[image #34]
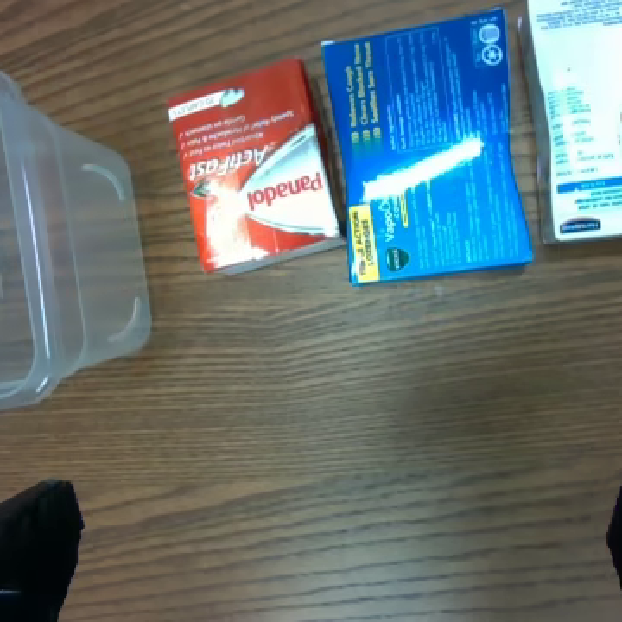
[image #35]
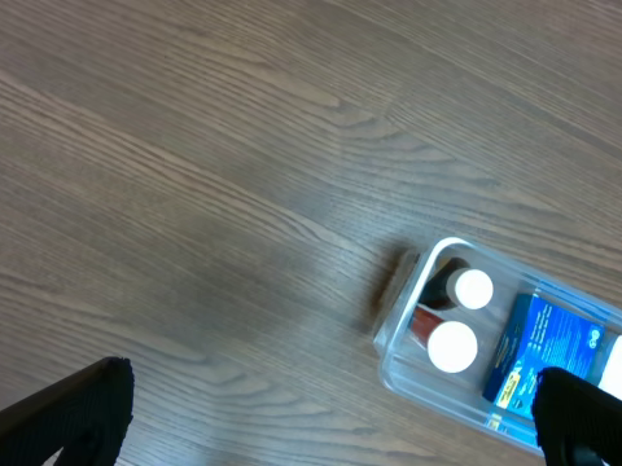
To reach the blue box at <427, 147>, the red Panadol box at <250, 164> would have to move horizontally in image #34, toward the right.
